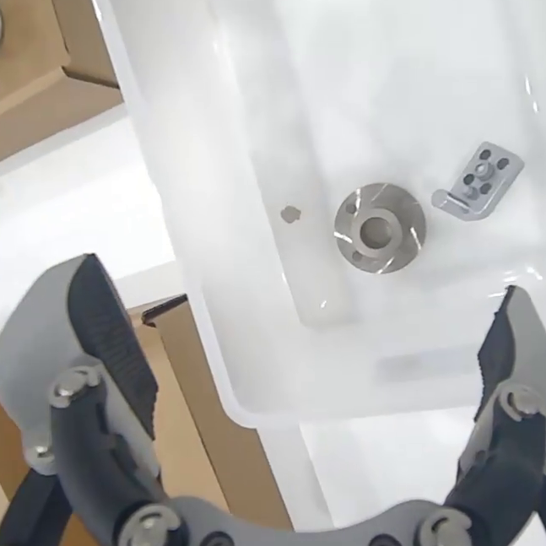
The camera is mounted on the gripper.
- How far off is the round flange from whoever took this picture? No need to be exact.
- The camera is 243 mm from the round flange.
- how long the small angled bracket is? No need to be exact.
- Around 44 mm long.
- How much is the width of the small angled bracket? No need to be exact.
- Close to 26 mm.
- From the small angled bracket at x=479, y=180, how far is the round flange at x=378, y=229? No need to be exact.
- Looks like 61 mm.
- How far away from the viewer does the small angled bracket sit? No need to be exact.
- Close to 225 mm.
